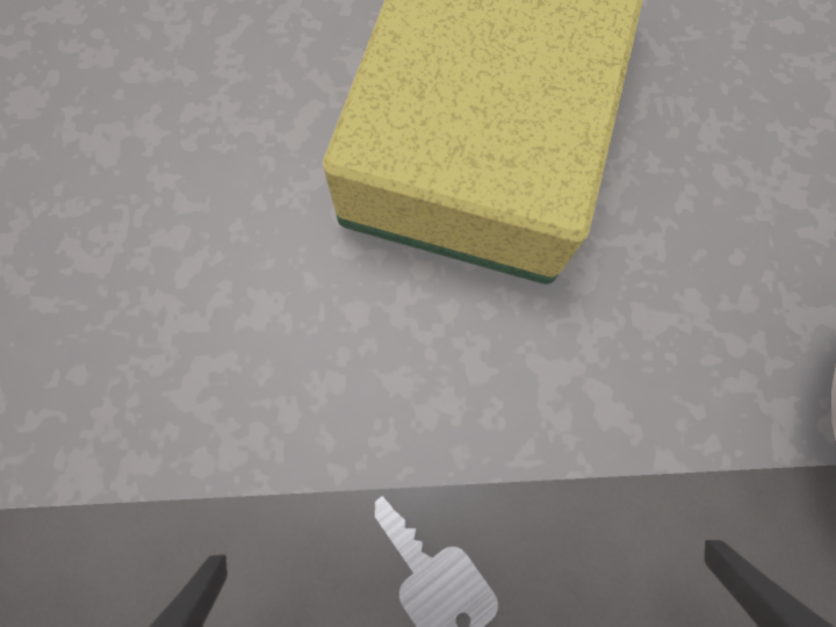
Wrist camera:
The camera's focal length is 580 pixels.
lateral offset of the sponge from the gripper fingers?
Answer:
Right 0.3 in
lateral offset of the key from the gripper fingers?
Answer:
Left 0.2 in
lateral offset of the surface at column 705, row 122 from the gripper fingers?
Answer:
Right 3.5 in
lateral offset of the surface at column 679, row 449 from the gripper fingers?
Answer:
Right 2.6 in
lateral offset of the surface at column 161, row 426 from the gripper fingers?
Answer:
Left 3.2 in
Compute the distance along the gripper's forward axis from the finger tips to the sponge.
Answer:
1.9 in
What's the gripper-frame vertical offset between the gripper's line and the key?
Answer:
Down 1.0 in
